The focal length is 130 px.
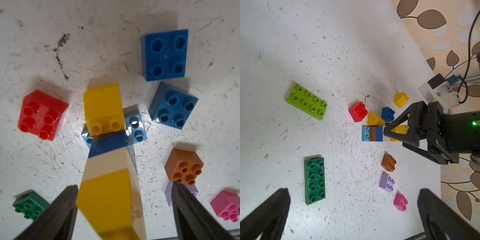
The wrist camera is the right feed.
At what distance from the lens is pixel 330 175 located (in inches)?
9.63

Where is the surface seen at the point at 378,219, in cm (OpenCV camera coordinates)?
(4.5, 22.6, 32.8)

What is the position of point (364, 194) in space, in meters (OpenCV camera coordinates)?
(0.008, 0.157, 0.300)

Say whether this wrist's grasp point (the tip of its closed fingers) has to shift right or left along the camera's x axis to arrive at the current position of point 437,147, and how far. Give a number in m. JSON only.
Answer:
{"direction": "right", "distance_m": 0.114}

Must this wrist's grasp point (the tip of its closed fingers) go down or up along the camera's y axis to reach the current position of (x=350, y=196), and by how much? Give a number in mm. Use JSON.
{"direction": "down", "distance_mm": 96}

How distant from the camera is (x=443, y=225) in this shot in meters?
0.071

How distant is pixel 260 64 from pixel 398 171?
41.0 centimetres

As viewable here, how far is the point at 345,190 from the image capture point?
265 mm

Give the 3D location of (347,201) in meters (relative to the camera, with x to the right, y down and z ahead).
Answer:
(-0.026, 0.154, 0.266)

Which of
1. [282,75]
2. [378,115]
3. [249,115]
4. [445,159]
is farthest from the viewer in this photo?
[378,115]

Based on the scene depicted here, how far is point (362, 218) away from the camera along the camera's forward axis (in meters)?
0.290

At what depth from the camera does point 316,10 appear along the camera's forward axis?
259 mm

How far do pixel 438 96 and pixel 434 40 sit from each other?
1.662ft

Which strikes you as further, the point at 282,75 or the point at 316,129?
the point at 316,129

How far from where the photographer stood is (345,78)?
0.294 meters

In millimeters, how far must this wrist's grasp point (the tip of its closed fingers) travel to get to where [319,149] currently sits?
155

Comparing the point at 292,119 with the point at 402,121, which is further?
the point at 402,121

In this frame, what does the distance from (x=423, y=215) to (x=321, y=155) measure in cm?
18.4

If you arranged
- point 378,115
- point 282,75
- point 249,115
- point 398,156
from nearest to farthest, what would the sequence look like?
point 249,115 → point 282,75 → point 378,115 → point 398,156

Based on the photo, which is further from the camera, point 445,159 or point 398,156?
point 398,156

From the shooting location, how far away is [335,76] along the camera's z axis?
0.909ft

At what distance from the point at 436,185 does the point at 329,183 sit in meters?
0.591

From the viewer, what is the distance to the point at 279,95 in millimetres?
197

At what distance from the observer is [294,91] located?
0.203 metres

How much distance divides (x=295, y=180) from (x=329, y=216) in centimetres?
9.2

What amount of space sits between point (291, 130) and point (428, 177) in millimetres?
577

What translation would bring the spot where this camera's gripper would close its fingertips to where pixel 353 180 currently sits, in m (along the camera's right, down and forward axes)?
(-0.010, 0.070, 0.188)
